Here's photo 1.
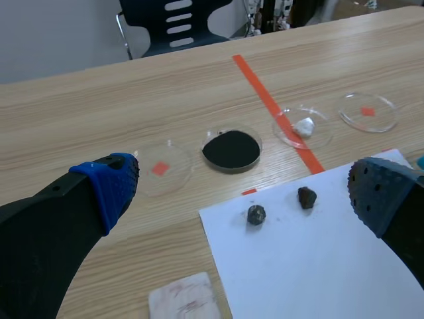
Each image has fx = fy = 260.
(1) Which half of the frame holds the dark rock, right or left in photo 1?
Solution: right
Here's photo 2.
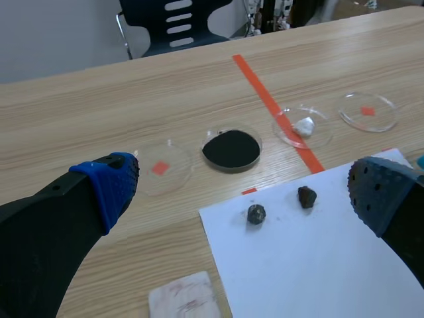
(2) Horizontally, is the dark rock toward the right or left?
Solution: right
